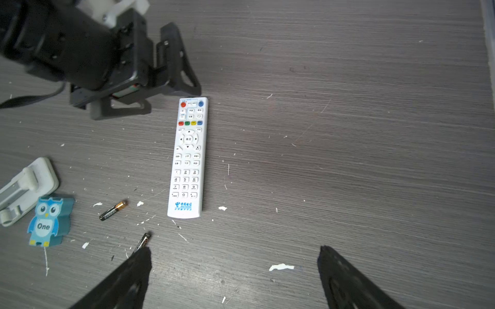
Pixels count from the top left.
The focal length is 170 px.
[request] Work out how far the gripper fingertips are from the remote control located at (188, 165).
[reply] ~19.4cm.
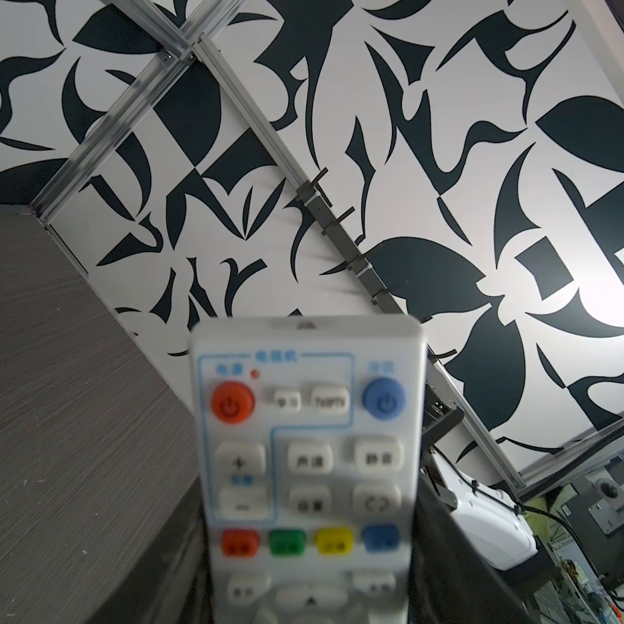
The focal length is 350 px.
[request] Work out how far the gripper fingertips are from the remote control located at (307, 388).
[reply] ~4.0cm.
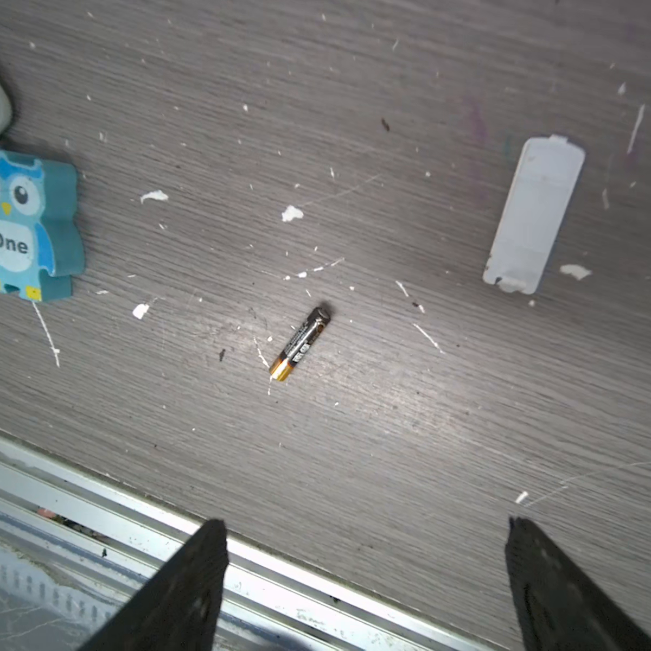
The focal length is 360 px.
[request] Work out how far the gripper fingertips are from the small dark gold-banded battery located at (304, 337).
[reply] ~10.9cm.
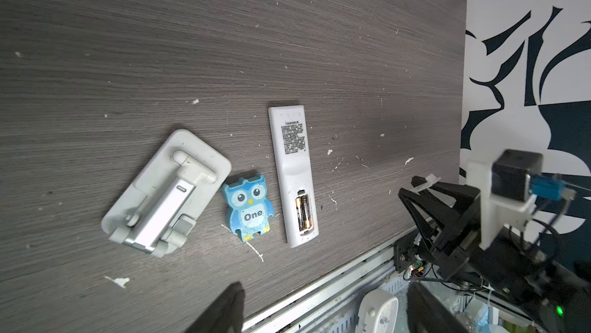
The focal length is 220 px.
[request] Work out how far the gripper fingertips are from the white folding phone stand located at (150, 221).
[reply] ~19.0cm.
